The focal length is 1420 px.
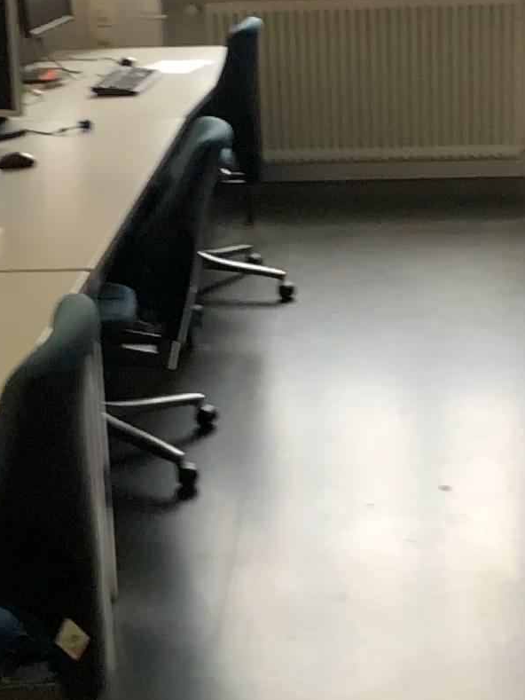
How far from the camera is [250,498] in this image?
11.1ft

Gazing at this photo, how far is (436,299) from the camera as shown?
4806 millimetres

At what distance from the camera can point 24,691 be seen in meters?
2.10

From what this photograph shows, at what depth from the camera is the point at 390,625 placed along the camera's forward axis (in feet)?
9.31

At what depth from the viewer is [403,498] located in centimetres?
336

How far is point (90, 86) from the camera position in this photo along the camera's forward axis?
15.8 feet

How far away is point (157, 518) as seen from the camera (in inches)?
130
